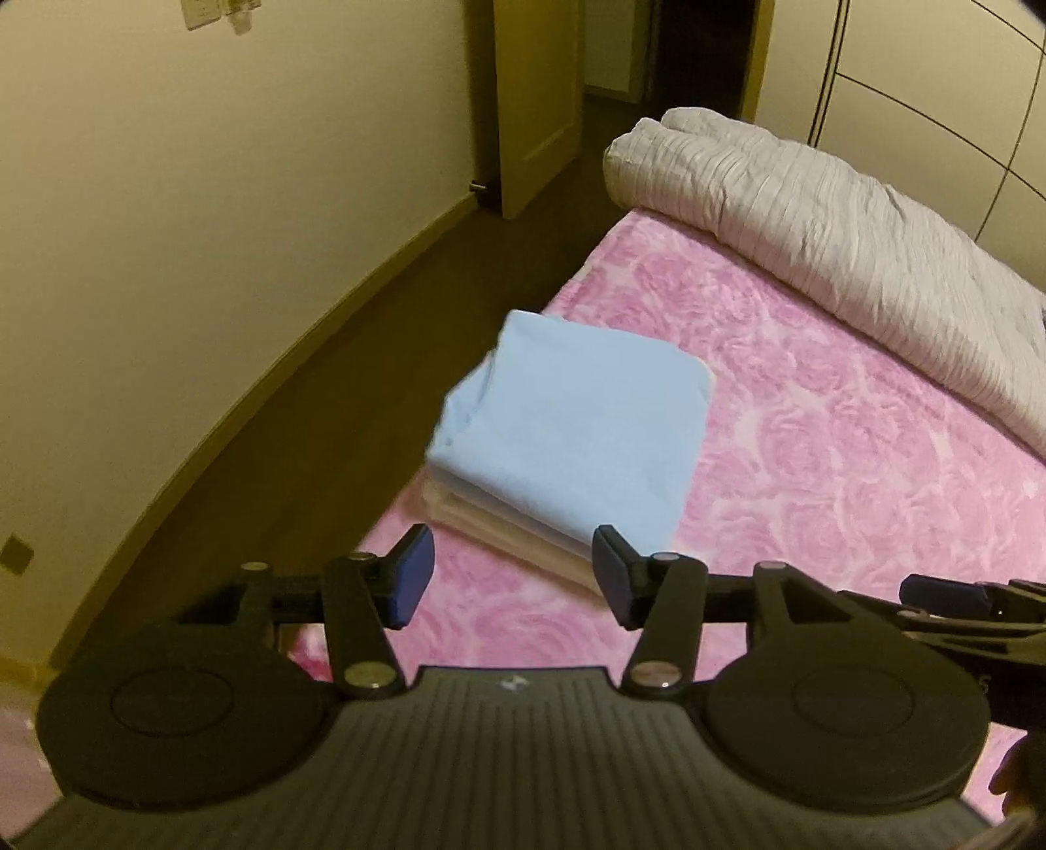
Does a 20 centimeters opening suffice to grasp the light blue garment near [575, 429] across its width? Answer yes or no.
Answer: No
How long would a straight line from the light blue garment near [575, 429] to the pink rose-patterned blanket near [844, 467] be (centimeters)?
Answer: I'd say 39.6 centimeters.
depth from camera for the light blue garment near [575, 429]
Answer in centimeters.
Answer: I'd estimate 45.7 centimeters.
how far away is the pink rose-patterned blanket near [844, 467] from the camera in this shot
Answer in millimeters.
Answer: Depth: 542 millimeters.
